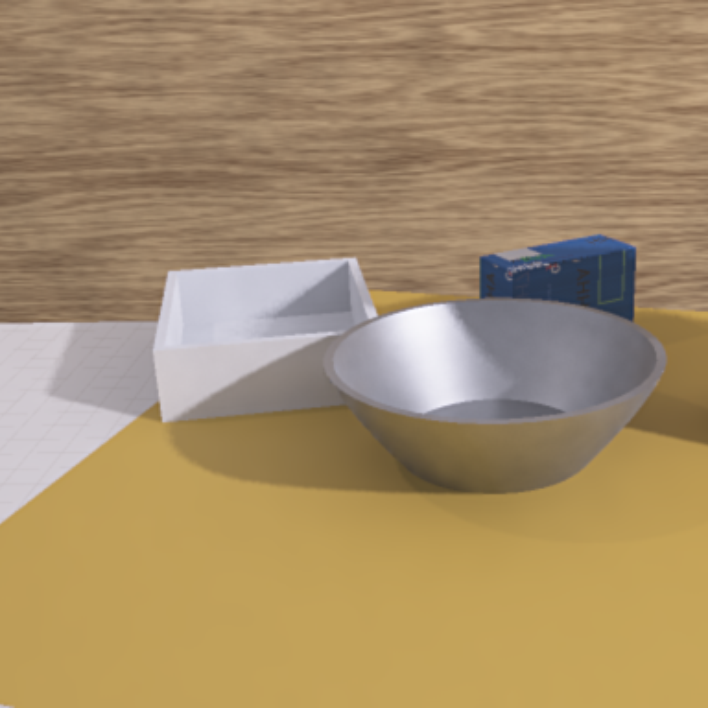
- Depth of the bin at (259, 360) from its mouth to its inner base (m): 0.03 m
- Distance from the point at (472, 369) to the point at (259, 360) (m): 0.10 m
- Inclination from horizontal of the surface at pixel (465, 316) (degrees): 64 deg
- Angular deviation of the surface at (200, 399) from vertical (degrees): 0 deg
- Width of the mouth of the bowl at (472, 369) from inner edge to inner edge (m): 0.14 m
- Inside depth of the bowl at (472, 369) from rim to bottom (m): 0.04 m
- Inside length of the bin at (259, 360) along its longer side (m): 0.12 m
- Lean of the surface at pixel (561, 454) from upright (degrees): 34 deg
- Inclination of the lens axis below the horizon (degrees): 21 deg
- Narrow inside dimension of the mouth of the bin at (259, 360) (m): 0.10 m
